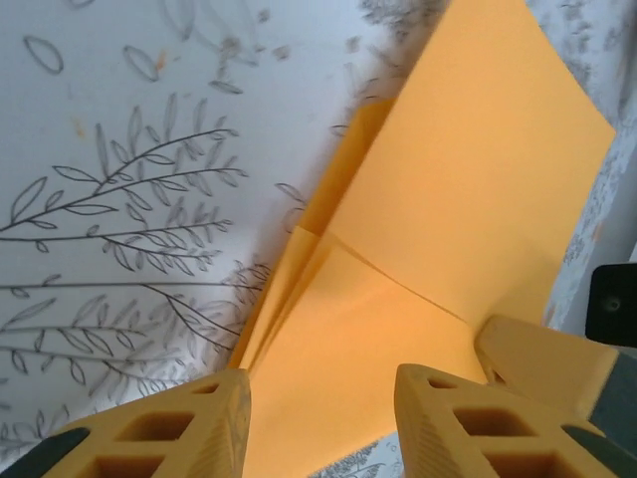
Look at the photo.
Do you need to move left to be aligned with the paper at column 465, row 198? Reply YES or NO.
NO

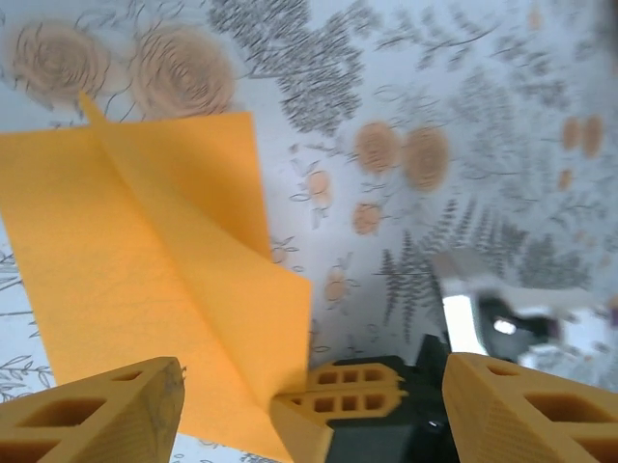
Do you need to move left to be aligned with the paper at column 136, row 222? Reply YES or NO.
YES

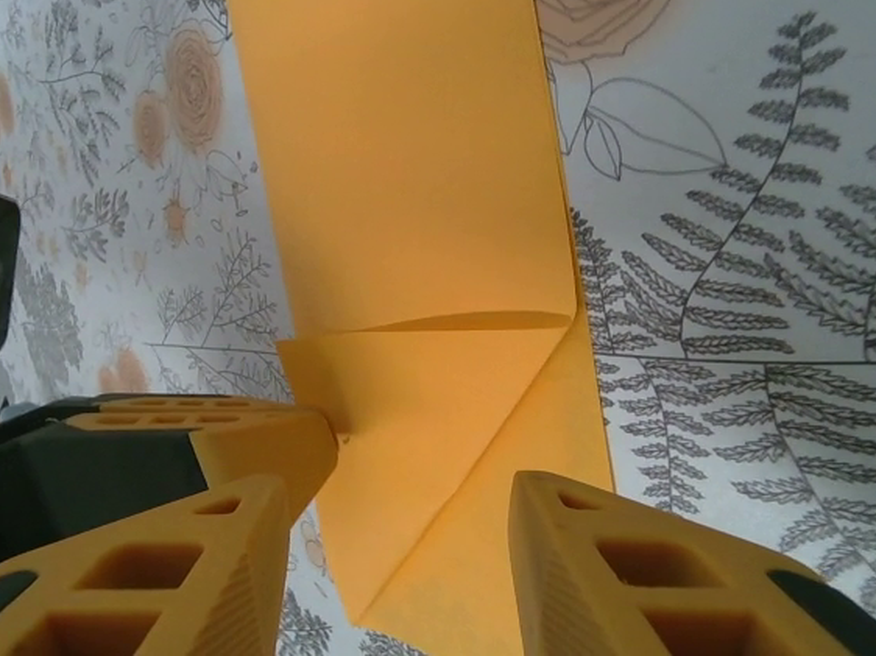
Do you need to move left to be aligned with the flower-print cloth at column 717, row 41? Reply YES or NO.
NO

